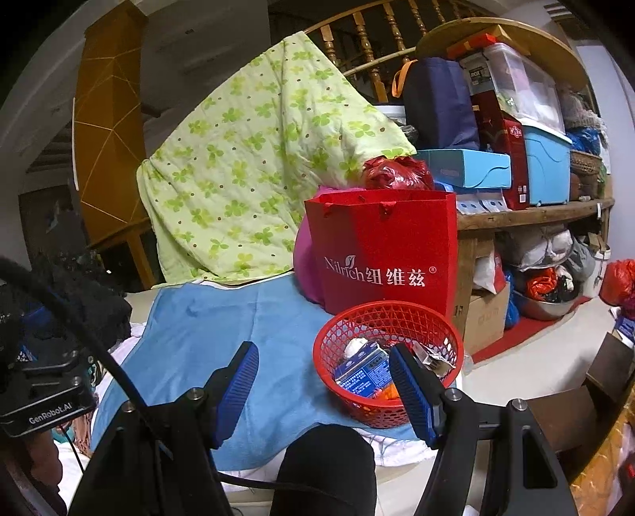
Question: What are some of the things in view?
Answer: There is a red shopping bag, a red plastic basket, a blue cloth, a green patterned cloth, a wooden shelf, and several boxes and bags.

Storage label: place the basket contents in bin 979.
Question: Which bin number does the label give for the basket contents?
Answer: The label says they go in bin 979.

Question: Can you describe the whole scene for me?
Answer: This is a cluttered indoor space with cloths spread out in the middle and a wooden shelf piled with boxes and bags on the right. A railing with turned wooden posts runs across the top. Black gripper parts with blue pads are visible in the foreground.

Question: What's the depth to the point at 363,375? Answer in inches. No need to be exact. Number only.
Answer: 13

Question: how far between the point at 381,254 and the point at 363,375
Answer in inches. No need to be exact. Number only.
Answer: 9

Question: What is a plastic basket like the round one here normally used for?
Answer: Holding and carrying small items.

